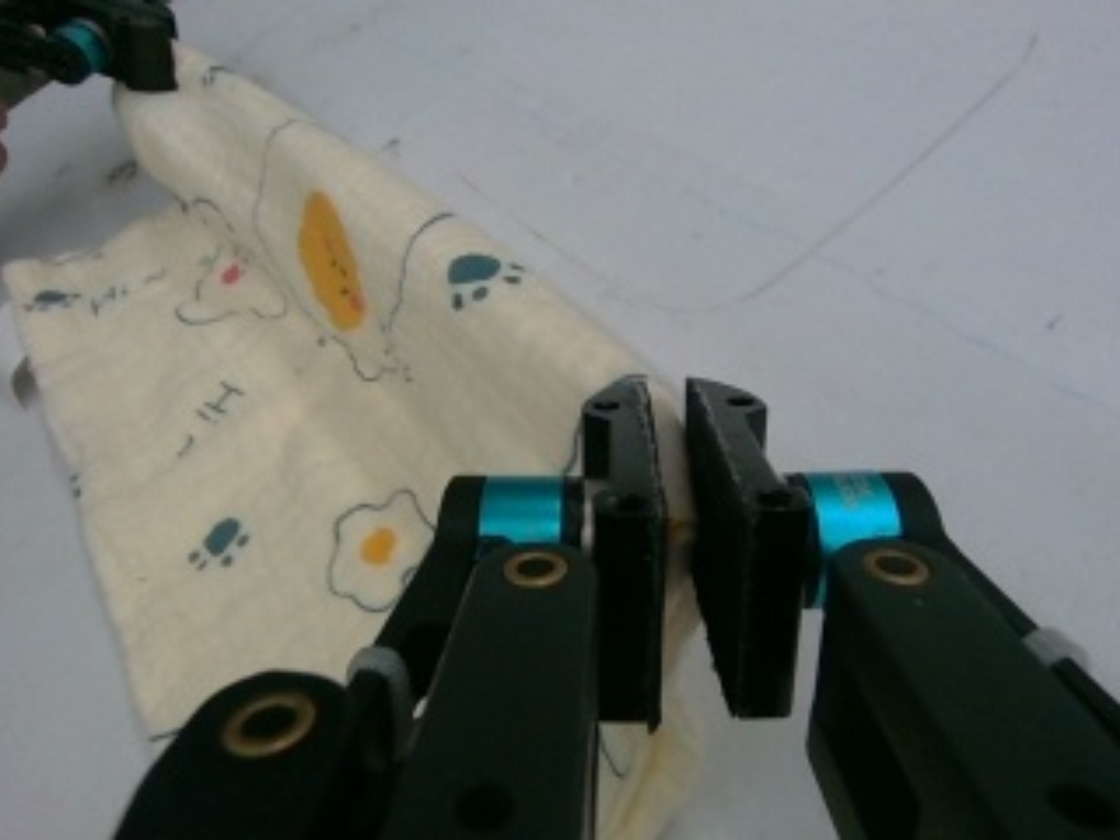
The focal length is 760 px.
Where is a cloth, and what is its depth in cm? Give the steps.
Position in the image: (306, 355)
Edge pixels: (102, 582), (415, 191)
Apparent size = √((415 - 102)² + (582 - 191)²) = 501 px
Physical size ≈ 13.1 cm
Distance = focal length × physical size / apparent size = 760 × 13.1 / 501 = 19.9 cm
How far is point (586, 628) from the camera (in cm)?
6.1
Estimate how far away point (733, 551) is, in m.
0.08
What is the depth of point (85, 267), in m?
0.29
